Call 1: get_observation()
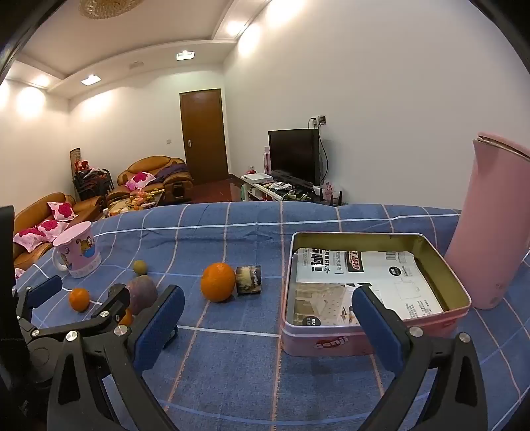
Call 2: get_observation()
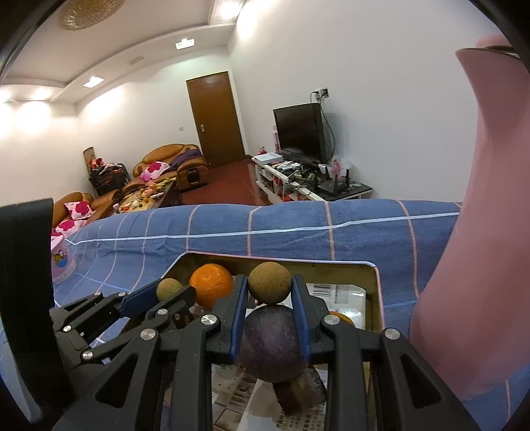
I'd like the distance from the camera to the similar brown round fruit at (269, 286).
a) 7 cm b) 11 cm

b) 11 cm

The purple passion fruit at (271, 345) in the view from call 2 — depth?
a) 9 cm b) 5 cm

a) 9 cm

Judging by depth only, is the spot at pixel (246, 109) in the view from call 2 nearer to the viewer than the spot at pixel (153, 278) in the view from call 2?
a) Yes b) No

b) No

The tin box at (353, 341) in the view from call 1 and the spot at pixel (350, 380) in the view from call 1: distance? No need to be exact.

4 cm

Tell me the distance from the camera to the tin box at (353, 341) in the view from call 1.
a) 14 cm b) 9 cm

a) 14 cm

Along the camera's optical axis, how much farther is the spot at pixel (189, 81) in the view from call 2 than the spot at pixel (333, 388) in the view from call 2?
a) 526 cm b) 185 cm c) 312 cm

c) 312 cm

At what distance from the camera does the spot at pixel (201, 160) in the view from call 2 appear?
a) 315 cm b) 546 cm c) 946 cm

a) 315 cm

